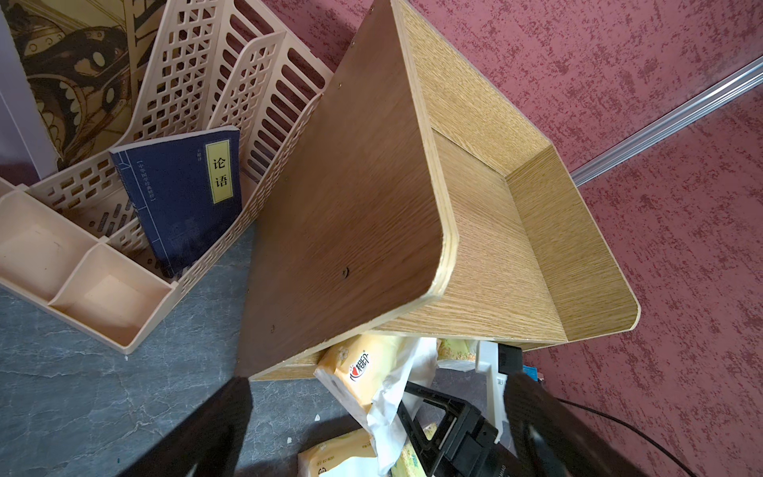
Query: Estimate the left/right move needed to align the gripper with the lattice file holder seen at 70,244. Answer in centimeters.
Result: About 35.6 cm left.
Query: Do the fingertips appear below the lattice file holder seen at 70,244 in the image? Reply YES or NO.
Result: YES.
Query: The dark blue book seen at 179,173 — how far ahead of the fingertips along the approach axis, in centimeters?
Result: About 25.7 cm, forward only.
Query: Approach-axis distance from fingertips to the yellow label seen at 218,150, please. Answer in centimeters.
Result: 29.5 cm forward.
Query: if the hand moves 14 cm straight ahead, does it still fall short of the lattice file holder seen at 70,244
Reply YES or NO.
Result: YES
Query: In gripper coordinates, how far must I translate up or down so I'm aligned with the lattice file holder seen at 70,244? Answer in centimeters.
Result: You'd move 5.8 cm down.
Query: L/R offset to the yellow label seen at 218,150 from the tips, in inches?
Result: Should be 8.2 in left.
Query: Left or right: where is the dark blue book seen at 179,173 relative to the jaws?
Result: Easy: left.
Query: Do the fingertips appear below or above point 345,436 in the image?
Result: The fingertips appear above point 345,436 in the image.
